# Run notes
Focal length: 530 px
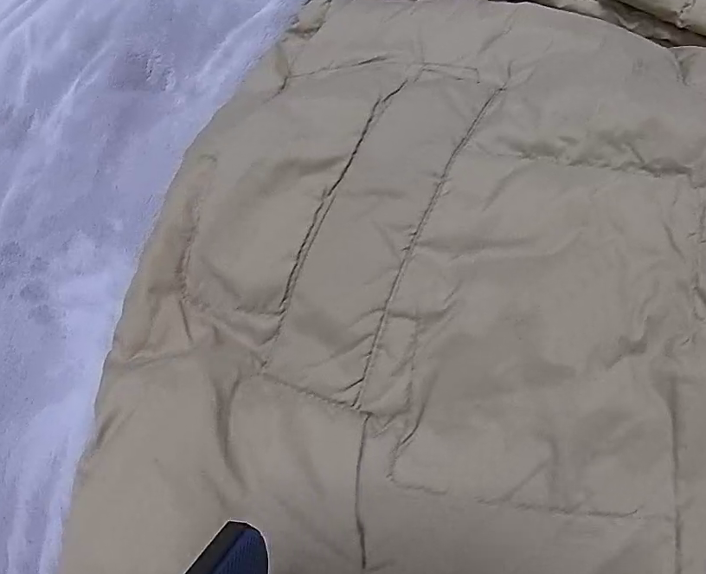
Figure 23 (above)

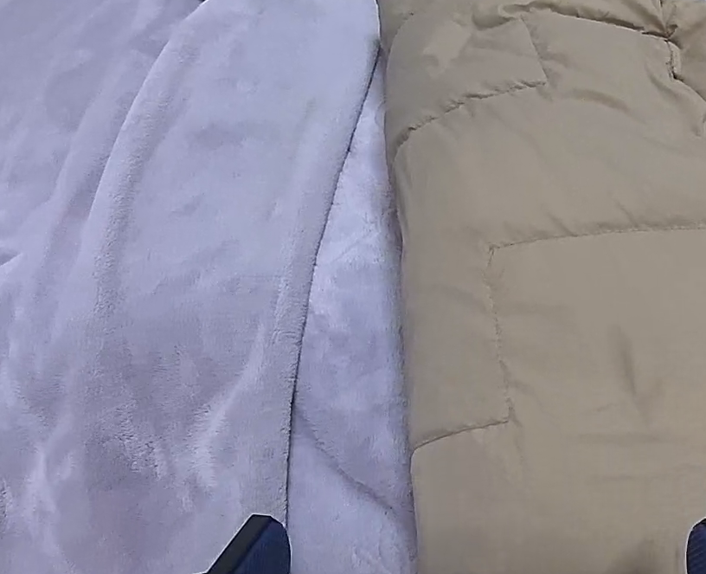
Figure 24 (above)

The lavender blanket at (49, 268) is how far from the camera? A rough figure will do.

282 mm

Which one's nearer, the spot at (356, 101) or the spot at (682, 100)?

The spot at (682, 100)

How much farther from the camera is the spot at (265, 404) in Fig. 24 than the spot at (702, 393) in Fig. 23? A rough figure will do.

80 mm

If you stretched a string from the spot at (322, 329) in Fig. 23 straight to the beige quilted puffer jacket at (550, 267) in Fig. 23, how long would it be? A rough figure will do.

86 mm

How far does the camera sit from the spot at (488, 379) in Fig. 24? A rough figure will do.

162 mm

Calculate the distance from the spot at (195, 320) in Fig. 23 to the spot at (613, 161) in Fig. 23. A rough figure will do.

178 mm

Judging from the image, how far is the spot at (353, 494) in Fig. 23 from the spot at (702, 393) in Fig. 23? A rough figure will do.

131 mm

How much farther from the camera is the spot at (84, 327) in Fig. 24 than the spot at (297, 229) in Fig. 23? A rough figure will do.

53 mm

